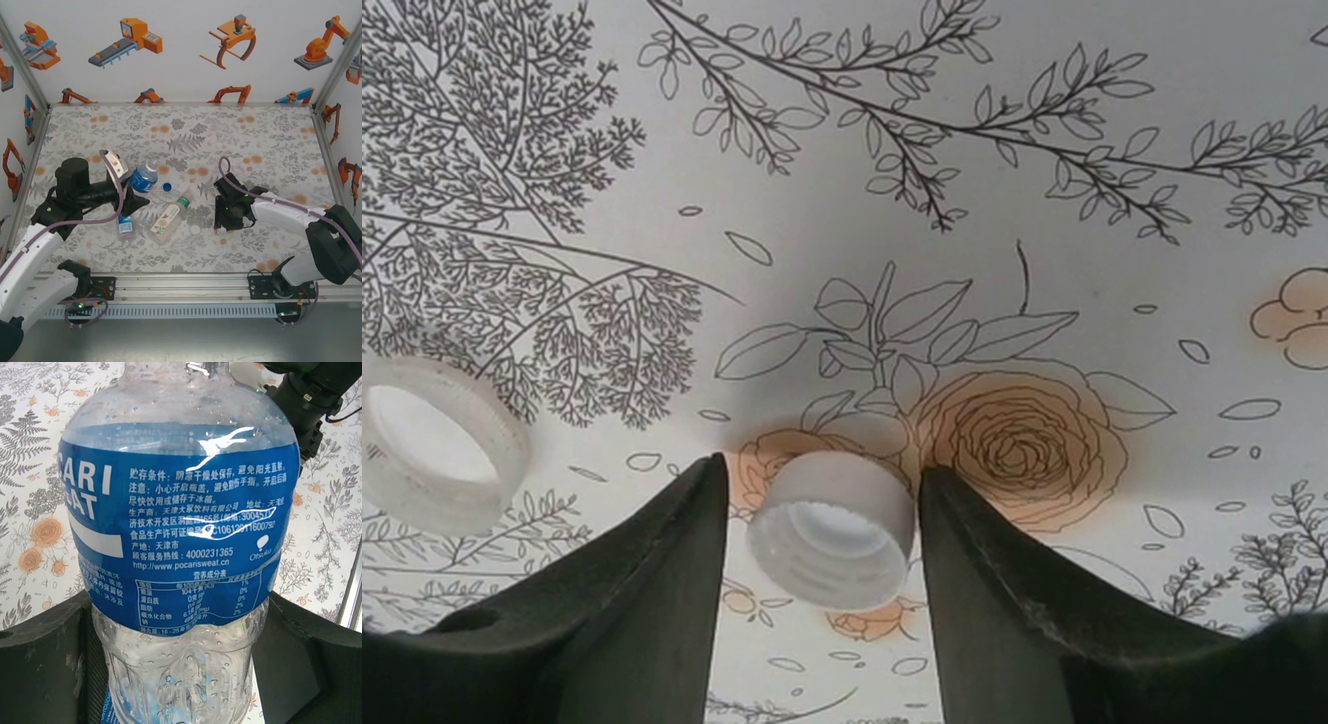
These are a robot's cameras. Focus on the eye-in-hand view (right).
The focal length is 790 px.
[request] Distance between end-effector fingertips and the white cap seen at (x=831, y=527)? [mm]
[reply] 9
